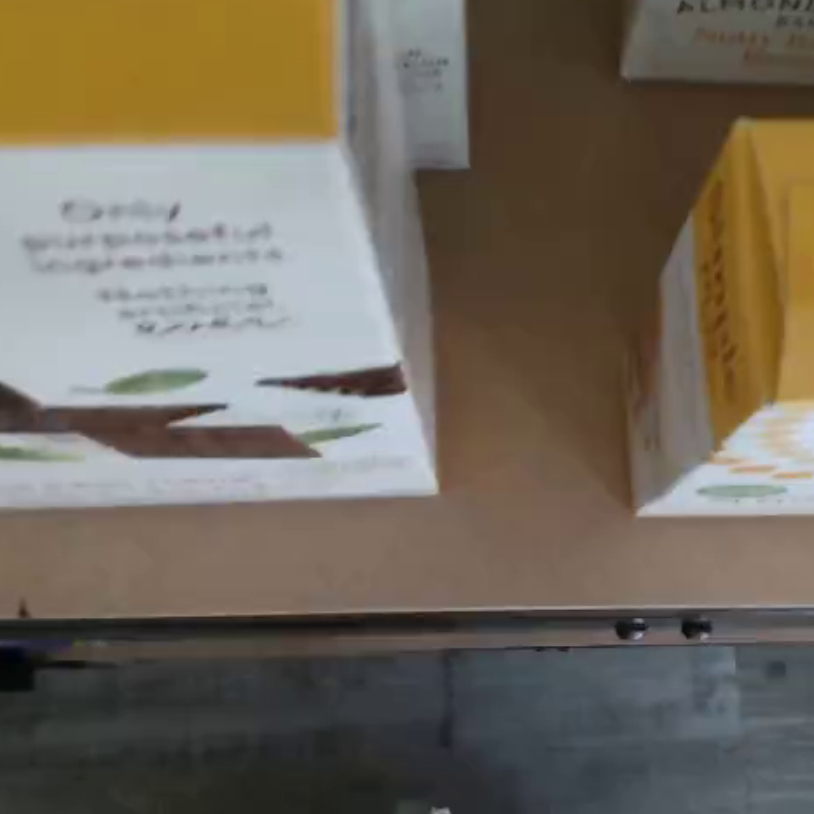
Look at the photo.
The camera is 28 centimeters above the work surface.
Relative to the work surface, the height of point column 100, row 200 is 19 centimeters.
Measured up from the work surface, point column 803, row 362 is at 14 centimeters.
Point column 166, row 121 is 20 centimeters above the work surface.
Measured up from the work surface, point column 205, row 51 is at 20 centimeters.
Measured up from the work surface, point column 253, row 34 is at 20 centimeters.
